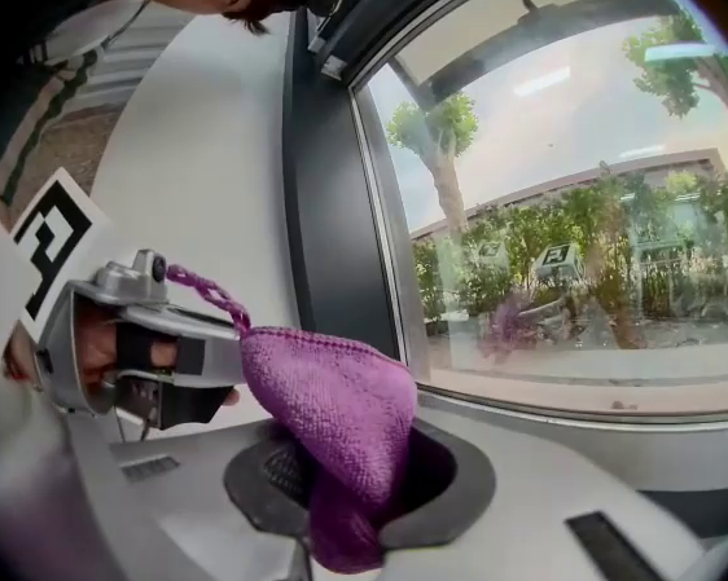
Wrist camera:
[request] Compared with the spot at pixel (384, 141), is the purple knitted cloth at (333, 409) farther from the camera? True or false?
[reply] false
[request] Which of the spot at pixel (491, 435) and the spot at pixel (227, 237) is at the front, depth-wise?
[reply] the spot at pixel (491, 435)
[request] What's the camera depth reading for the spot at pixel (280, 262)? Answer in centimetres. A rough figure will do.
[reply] 23 cm
